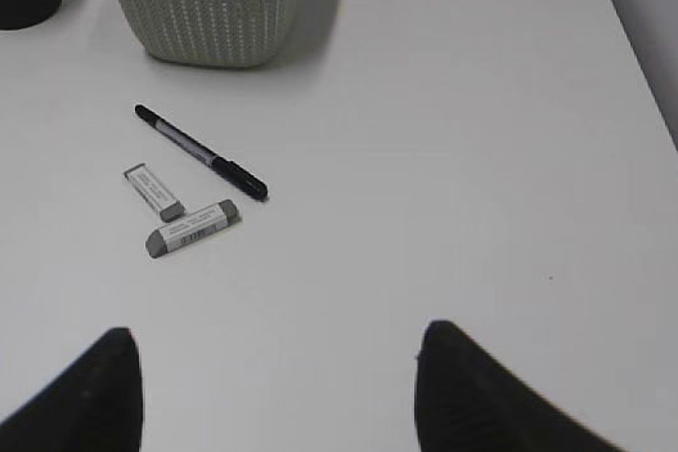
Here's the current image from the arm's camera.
Laterally, the pen near (202,151) lies away from the gripper tips by 2.0 inches to the left.
Aligning the TCP with the basket near (219,21) requires a shift to the left.
In the wrist camera frame, the gripper points at the basket near (219,21) by going up.
